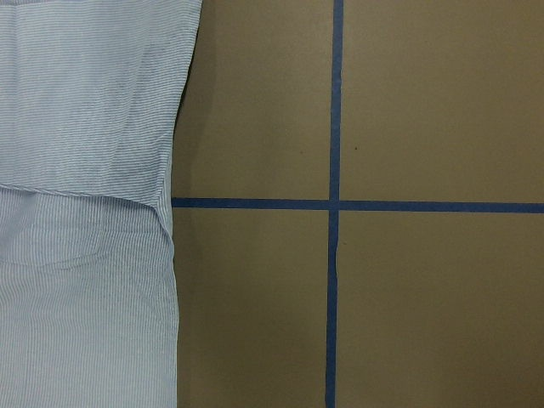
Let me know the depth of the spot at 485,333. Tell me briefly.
Looking through the camera, the spot at 485,333 is about 15.3 inches away.
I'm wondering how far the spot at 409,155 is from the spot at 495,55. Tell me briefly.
The spot at 409,155 lies at a distance from the spot at 495,55 of about 5.4 inches.
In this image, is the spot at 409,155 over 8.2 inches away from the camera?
yes
